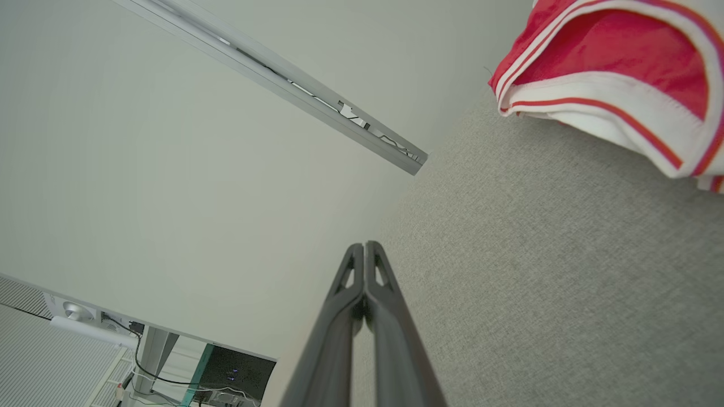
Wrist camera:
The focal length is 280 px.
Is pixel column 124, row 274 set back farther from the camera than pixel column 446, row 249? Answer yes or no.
yes

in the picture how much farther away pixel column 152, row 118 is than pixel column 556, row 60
around 474 mm

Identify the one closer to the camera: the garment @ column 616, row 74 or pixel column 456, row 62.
the garment @ column 616, row 74

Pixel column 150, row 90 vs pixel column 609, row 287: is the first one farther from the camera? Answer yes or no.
yes

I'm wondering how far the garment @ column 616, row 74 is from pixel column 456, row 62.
around 545 mm

